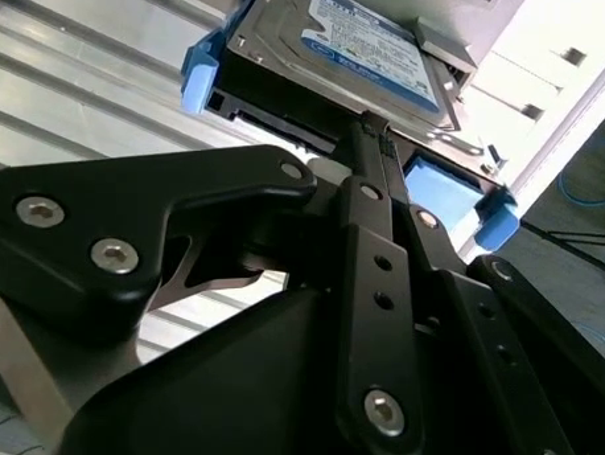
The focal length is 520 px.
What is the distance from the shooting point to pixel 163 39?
11.99 inches

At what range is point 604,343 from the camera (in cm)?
154.2

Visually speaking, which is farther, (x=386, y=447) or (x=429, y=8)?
(x=429, y=8)

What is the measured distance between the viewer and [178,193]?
0.300ft

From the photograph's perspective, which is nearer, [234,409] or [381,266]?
[234,409]

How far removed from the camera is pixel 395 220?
0.125m

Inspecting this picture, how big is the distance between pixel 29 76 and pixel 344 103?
0.825 ft

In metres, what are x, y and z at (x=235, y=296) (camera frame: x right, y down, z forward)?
(-0.052, 0.054, 0.422)

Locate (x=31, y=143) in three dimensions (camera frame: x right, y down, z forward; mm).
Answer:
(-181, -56, 353)

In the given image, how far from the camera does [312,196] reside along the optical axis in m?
0.113

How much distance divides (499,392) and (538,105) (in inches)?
11.11

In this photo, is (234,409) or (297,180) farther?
(297,180)

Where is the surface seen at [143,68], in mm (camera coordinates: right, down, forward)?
(-97, -97, 316)

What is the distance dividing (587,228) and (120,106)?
131.9 centimetres

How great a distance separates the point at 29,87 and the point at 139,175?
0.288 m

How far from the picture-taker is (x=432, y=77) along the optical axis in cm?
22.4

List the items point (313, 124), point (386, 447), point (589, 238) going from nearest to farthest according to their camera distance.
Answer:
point (386, 447), point (313, 124), point (589, 238)

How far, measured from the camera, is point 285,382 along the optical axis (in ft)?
0.237

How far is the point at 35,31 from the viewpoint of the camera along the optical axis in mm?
307

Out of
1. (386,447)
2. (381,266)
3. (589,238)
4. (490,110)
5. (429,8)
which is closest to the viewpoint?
(386,447)

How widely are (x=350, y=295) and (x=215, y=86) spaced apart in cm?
9.7

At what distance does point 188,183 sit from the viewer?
9.5 cm
